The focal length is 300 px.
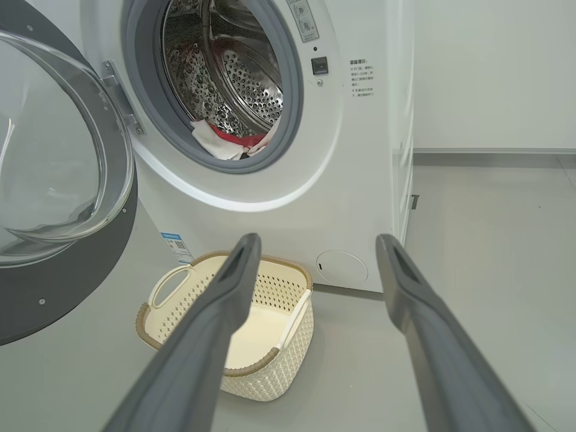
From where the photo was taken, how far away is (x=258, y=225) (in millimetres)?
564

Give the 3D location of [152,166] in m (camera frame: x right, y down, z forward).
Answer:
(-0.259, -0.095, 0.580)

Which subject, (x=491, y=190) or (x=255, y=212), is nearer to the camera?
(x=255, y=212)

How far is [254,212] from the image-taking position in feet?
1.792

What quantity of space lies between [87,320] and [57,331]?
66 mm

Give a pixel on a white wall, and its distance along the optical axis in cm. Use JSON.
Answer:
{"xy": [522, 72], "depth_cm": 69.1}

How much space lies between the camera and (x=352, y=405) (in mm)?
425

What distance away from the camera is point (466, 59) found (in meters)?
0.723

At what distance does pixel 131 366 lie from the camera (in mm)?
568

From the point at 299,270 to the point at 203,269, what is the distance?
20.5cm

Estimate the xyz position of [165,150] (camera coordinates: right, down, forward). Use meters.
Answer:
(-0.226, -0.122, 0.561)

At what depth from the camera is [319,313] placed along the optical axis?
0.575 meters

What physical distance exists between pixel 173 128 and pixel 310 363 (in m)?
0.472

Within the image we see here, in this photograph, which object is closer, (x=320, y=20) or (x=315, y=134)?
(x=320, y=20)

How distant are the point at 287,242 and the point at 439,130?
0.628 metres

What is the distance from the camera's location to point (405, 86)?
468mm

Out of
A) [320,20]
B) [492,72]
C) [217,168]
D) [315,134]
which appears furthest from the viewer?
[492,72]

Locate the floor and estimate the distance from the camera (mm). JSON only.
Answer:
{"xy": [522, 270], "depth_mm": 559}

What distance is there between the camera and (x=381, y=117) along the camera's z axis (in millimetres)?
364
